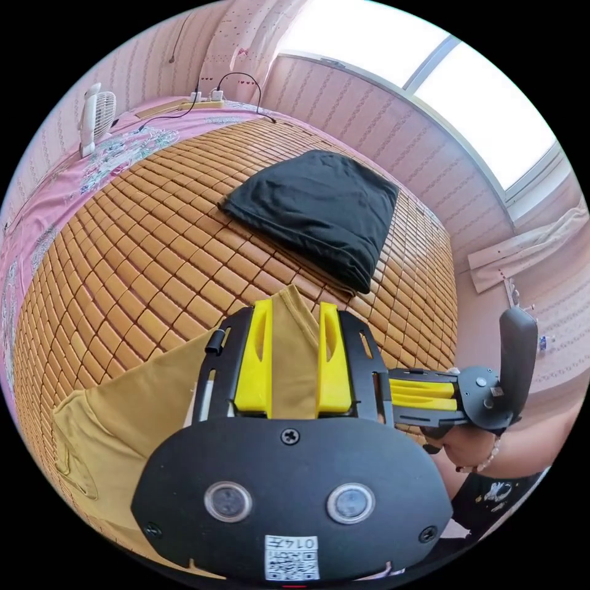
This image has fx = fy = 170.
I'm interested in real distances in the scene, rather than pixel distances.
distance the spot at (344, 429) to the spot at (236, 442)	35 millimetres
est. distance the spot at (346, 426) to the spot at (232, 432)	38 millimetres
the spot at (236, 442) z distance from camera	42 millimetres
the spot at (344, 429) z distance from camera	47 millimetres
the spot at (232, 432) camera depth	45 millimetres
